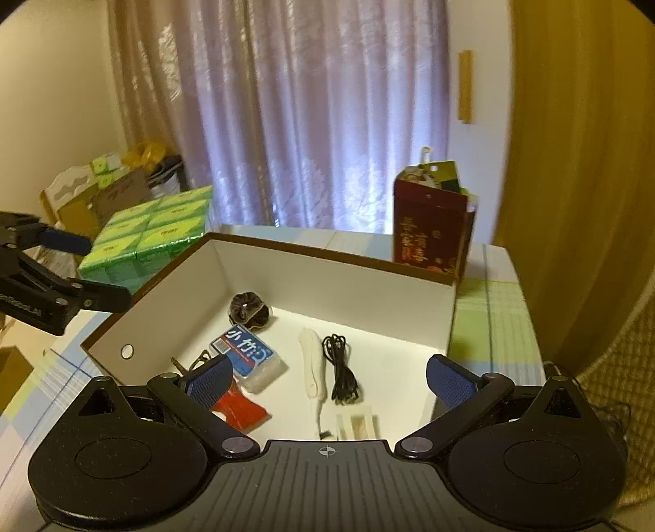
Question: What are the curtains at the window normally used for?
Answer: Blocking light and providing privacy

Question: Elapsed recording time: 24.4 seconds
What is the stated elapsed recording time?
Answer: 24.4 seconds

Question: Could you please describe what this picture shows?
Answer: The picture shows a black robotic gripper in front of an open box holding several small items on a table covered with a checked cloth, with curtains in the background.

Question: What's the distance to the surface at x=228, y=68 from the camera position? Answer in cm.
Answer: 110.8 cm

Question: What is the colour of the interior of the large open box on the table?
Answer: The interior of the box is white.

